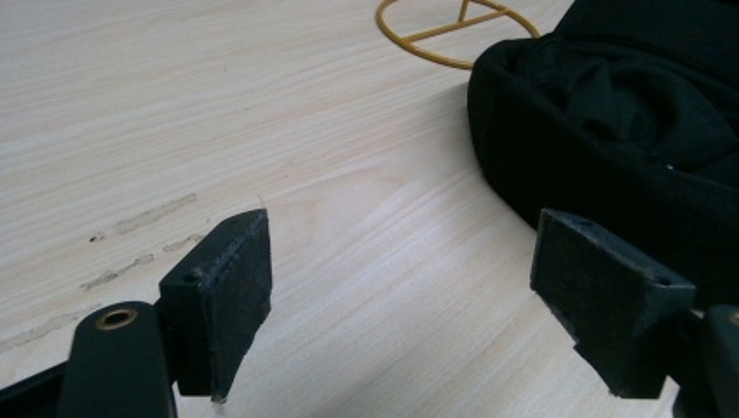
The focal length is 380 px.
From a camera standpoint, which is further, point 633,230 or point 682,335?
point 633,230

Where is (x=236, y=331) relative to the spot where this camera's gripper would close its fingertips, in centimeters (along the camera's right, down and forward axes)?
(-3.6, 1.7, -3.8)

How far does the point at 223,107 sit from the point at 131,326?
0.220 m

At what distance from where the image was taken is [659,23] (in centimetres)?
25.5

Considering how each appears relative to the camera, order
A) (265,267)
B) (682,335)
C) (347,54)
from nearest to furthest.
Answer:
(682,335), (265,267), (347,54)

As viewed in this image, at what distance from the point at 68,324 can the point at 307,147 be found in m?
0.147

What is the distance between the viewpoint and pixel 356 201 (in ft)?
0.701

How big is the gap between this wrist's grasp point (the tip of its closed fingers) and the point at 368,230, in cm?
8.8

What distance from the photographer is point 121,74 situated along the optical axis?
0.265 m

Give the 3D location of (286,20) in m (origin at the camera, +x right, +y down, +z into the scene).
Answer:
(-0.075, -0.172, 0.342)

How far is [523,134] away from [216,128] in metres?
0.184

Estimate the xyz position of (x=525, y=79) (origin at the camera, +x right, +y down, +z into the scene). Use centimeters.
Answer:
(9.1, -7.6, 22.0)

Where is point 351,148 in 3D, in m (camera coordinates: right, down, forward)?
(-0.012, -0.038, 0.241)

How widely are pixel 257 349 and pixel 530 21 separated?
16.59 inches

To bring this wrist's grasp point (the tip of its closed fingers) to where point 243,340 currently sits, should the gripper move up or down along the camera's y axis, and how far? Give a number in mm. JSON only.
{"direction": "down", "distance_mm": 20}

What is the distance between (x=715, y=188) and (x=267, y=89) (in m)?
0.259

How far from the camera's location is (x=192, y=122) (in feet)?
0.789

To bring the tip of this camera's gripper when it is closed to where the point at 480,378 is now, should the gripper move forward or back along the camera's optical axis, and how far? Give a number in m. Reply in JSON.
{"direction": "forward", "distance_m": 0.044}

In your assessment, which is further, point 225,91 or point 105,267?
point 225,91

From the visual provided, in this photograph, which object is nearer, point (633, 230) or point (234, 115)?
point (633, 230)

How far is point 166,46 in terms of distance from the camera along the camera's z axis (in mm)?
293

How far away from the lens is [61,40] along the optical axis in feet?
0.924

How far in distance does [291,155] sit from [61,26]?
0.754 feet

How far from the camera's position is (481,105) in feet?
0.757

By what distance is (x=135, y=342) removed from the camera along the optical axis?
0.189 feet

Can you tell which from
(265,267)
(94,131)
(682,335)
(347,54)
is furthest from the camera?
(347,54)

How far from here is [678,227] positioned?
0.161m
